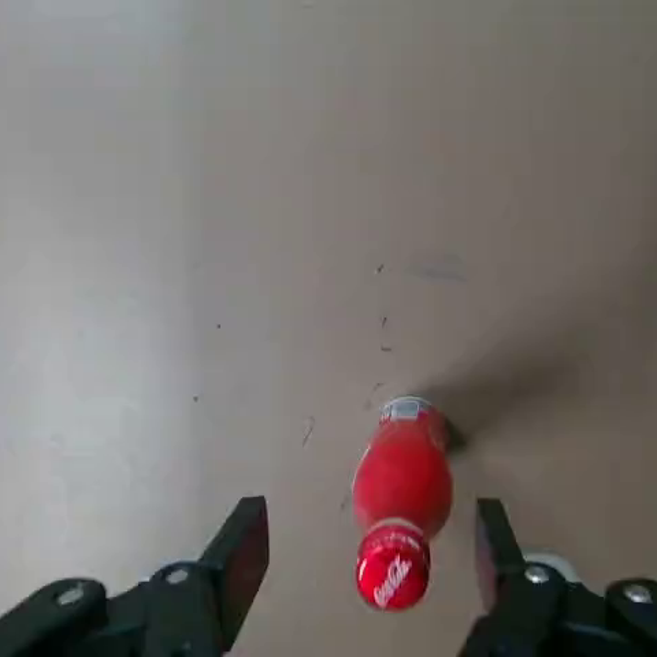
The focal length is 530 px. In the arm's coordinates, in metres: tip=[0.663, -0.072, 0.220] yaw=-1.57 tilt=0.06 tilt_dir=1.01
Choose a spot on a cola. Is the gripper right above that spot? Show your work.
Cola: pixel (401, 501)
Going straight down, the gripper lands at: (407, 384)
Error right in the image ≈ 0.004 m
Error up in the image ≈ -0.024 m
Image right, in the arm's axes = (cos(yaw), sin(yaw)) = (cos(-1.57), sin(-1.57)) = (0.001, -1.000)
Image up, in the arm's axes = (-sin(yaw), cos(yaw)) = (1.000, 0.001)
Move = error right * image right + error up * image up = 0.004 * (0.001, -1.000) + (-0.024) * (1.000, 0.001) = (-0.024, -0.004) m
Goal = tip + move = (0.663, -0.072) + (-0.024, -0.004) = (0.639, -0.076) m
Length of the move = sqrt((-0.024)^2 + (-0.004)^2) = 0.024 m
Lined up (within 0.02 m)? 0.024 >= 0.02, so no
